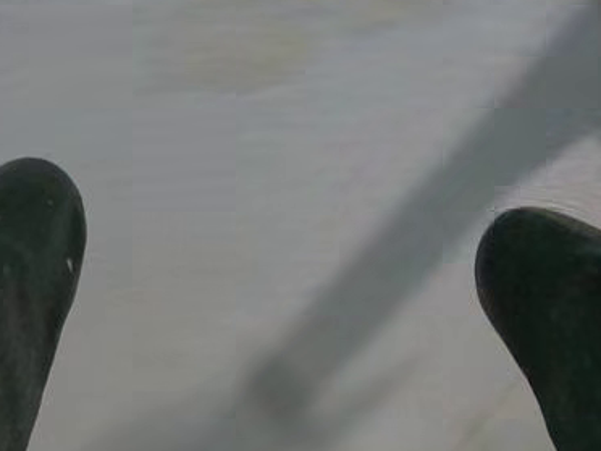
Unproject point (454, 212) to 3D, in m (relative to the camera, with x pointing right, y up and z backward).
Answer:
(0.053, 0.005, -0.235)

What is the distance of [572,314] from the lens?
3.24 inches

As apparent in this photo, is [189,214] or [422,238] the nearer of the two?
[189,214]

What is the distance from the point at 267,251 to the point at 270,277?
0.01 metres

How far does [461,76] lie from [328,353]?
0.12 meters

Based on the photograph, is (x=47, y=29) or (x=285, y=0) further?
(x=285, y=0)

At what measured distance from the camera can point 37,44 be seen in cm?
12.6

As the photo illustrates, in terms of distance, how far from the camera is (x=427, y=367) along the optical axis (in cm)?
31.3

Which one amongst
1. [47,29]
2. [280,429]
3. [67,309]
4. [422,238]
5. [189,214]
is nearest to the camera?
[67,309]

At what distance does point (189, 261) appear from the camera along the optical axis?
0.622 feet

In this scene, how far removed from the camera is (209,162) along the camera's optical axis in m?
0.17

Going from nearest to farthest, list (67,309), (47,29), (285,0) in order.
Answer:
(67,309) → (47,29) → (285,0)

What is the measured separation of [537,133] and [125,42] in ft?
0.48

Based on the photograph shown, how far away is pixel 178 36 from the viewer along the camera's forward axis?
0.459 feet

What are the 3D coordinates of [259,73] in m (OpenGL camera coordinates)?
(-0.010, 0.037, -0.157)

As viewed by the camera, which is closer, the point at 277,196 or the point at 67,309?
the point at 67,309

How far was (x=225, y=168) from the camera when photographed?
17.2cm

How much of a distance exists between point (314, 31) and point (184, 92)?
0.113 ft

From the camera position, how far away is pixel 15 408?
73mm

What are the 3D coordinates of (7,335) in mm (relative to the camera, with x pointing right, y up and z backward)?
(-32, -12, -69)

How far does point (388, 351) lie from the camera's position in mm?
286

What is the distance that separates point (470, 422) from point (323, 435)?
0.12 metres

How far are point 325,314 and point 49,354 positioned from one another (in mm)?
164
